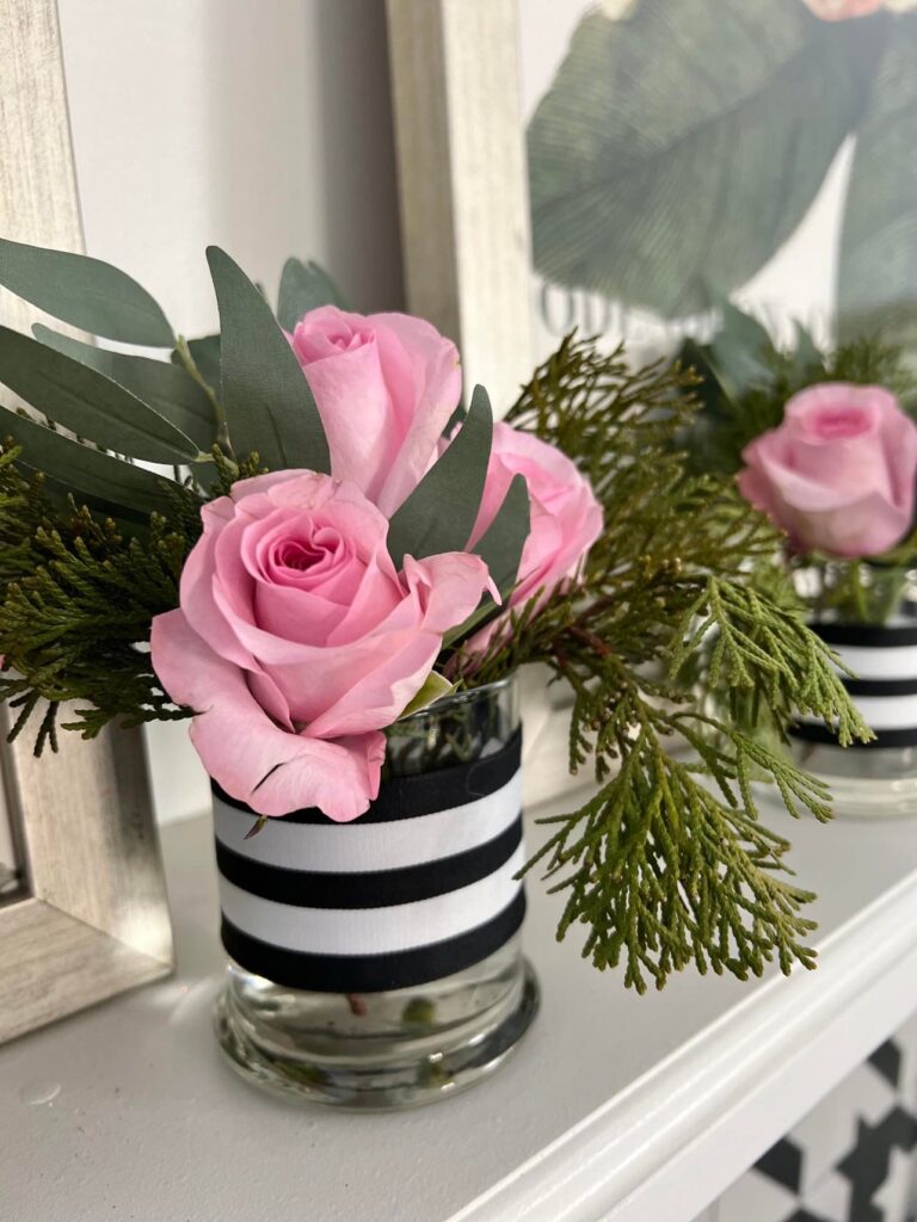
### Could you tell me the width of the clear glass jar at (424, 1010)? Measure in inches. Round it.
3 in wide.

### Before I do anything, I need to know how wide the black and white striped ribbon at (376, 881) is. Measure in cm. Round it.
My estimate is 4 cm.

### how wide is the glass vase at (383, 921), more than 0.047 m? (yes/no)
yes

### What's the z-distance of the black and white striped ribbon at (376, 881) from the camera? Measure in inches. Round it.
15 in, roughly.

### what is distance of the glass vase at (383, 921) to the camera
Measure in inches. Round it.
About 15 in from the camera.

